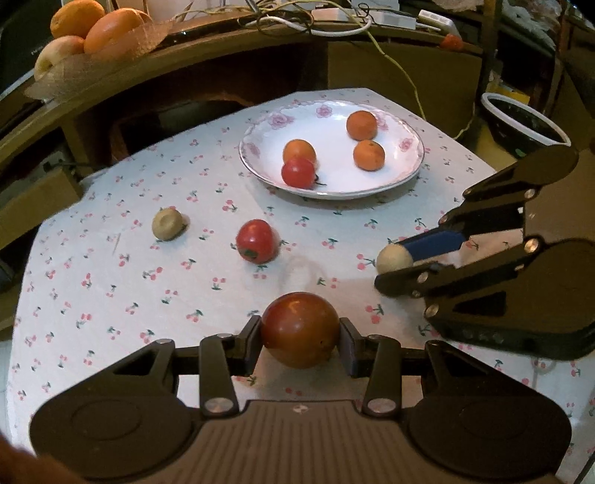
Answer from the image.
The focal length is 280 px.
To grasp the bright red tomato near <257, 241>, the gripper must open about 0.03 m.
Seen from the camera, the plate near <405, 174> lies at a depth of 0.22 m.
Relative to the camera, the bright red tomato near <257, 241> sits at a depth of 0.19 m.
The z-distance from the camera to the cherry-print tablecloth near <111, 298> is 0.19 m.
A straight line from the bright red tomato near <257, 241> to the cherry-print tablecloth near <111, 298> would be 0.13 m long.
